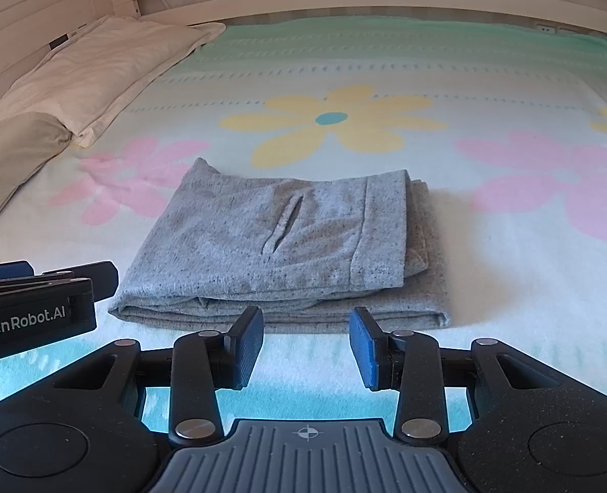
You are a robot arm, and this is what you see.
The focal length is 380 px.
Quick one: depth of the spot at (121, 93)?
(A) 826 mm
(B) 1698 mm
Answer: (A) 826 mm
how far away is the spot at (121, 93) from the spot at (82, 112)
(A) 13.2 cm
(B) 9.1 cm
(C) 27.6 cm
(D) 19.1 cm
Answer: (A) 13.2 cm
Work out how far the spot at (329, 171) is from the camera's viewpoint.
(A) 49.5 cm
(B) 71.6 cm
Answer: (A) 49.5 cm
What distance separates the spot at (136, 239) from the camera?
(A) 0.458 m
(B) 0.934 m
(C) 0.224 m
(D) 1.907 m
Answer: (A) 0.458 m
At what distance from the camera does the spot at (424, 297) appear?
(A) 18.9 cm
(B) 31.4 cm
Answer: (B) 31.4 cm
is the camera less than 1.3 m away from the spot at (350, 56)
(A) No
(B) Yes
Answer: (B) Yes
